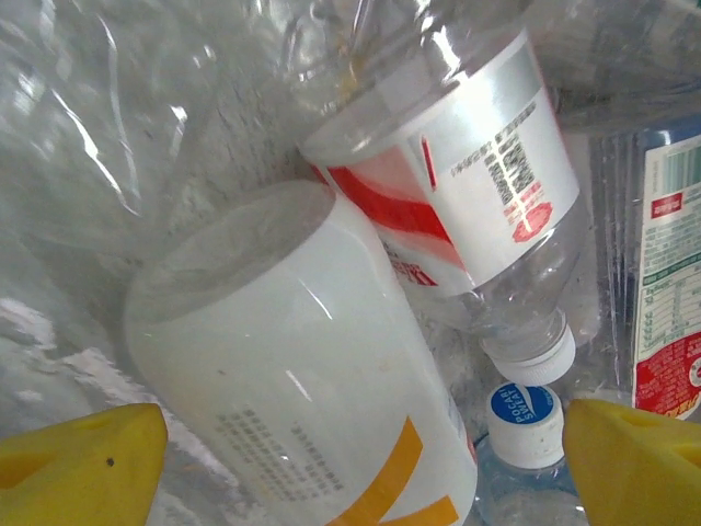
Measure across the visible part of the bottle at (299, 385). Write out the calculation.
True size ≈ 5.7 cm
Edge pixels: (196, 433), (419, 330)
Size in the image = √((419 − 196)² + (433 − 330)²) = 246 px
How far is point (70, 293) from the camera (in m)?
0.126
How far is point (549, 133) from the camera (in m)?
0.111
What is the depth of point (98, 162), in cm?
12.1
